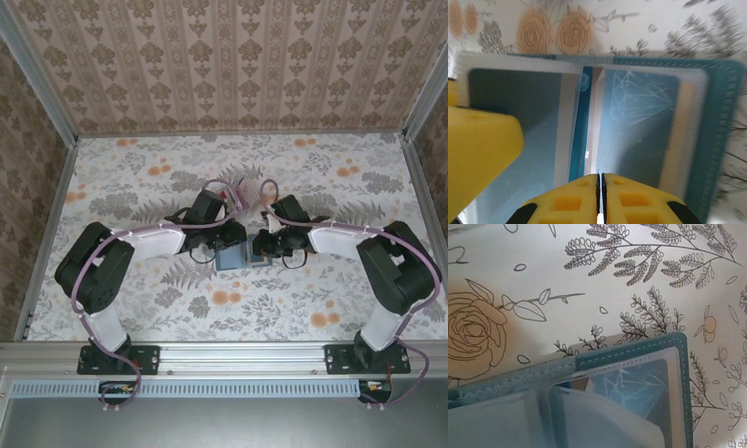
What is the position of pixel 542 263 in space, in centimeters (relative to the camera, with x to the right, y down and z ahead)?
(-1.8, -2.4, 12.5)

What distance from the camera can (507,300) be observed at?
118 millimetres

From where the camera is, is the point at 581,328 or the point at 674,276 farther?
the point at 674,276

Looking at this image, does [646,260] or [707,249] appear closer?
[646,260]

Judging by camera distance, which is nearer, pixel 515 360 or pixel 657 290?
pixel 515 360

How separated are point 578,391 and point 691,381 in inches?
2.77

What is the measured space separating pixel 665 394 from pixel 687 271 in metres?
0.060

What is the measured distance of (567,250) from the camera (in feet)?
0.429

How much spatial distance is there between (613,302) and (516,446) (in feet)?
0.215

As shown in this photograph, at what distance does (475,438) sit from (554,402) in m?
0.028

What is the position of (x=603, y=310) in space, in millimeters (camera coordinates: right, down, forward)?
(3, -10, 141)

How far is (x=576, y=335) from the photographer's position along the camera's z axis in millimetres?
134

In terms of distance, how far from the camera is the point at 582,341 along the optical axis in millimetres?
135

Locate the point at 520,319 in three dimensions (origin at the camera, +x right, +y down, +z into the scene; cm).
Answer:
(-2.5, -0.5, 12.1)

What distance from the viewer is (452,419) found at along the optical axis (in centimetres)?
10.6

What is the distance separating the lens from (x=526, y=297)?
0.400 feet

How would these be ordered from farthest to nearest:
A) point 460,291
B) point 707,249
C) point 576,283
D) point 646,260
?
1. point 707,249
2. point 646,260
3. point 576,283
4. point 460,291

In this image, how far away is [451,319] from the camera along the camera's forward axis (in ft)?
0.355

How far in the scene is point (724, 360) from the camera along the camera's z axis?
0.190 metres

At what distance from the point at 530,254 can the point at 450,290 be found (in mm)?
29

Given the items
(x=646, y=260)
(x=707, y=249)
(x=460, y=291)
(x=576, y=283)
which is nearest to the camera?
(x=460, y=291)

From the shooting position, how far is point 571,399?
0.371 ft

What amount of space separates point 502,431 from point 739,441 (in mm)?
149
